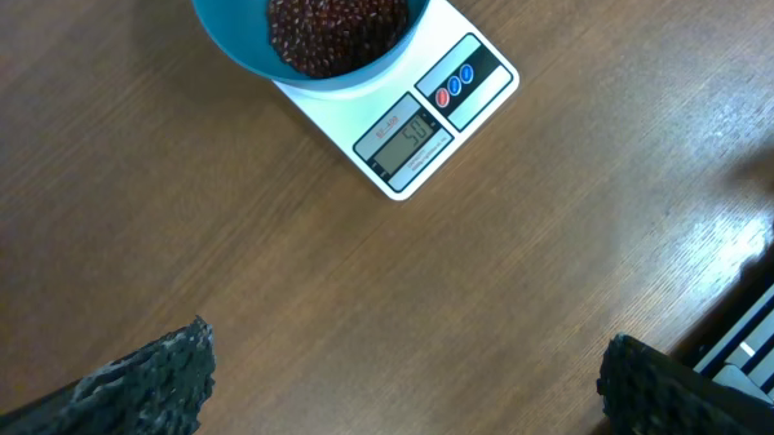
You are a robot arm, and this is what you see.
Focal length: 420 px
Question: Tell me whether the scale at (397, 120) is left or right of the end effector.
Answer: left

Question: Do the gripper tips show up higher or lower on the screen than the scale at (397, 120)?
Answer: lower

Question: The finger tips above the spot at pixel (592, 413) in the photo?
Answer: yes

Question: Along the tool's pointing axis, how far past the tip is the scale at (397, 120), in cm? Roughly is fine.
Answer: around 28 cm

